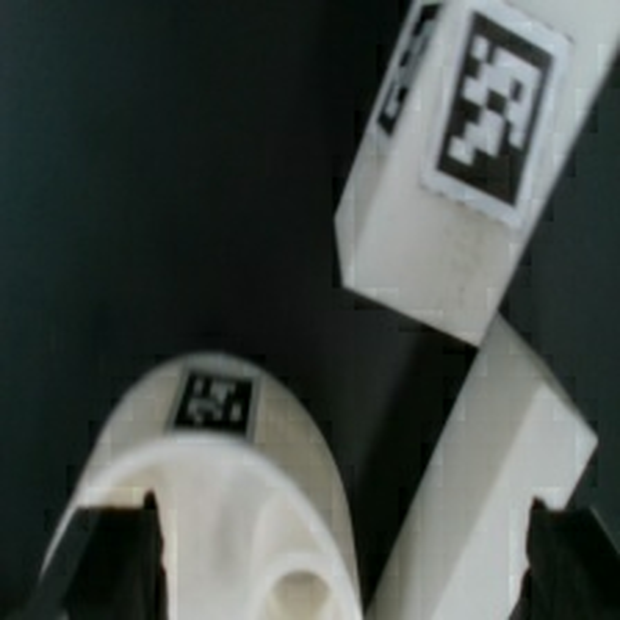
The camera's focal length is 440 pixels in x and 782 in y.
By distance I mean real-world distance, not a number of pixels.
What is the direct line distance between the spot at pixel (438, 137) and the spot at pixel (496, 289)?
~2.6 cm.
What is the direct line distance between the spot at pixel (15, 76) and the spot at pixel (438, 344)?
~13.9 cm.
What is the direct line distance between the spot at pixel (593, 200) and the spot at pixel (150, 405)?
~14.2 cm.
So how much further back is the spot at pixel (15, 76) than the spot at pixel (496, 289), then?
~2.3 cm.
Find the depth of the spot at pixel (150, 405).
~13.0 cm.
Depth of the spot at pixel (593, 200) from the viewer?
~13.9 cm.
